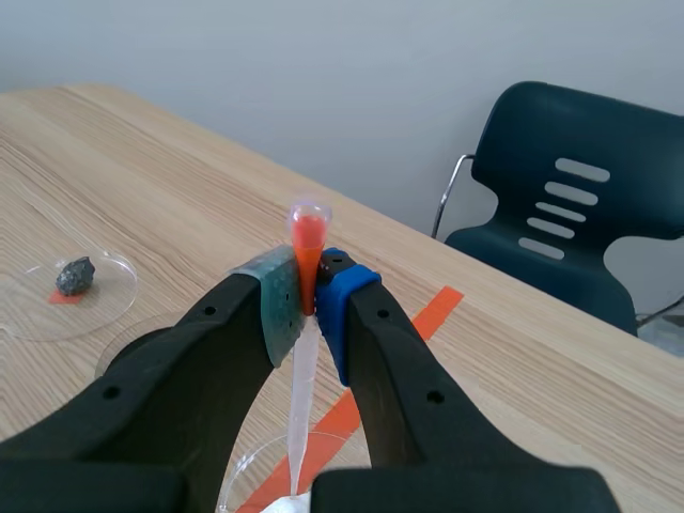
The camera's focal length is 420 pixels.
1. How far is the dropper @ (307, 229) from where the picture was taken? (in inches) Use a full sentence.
The range from the camera to the dropper @ (307, 229) is 3.7 in.
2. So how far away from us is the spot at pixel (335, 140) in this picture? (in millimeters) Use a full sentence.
From the lens, the spot at pixel (335, 140) is about 1028 mm away.
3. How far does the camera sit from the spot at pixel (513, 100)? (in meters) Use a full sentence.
The spot at pixel (513, 100) lies at roughly 0.861 m from the camera.
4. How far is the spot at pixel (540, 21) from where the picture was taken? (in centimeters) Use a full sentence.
From where the picture was taken, the spot at pixel (540, 21) is about 81.9 cm away.
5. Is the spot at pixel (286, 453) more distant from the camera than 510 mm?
No.
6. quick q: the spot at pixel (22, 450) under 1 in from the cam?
No.
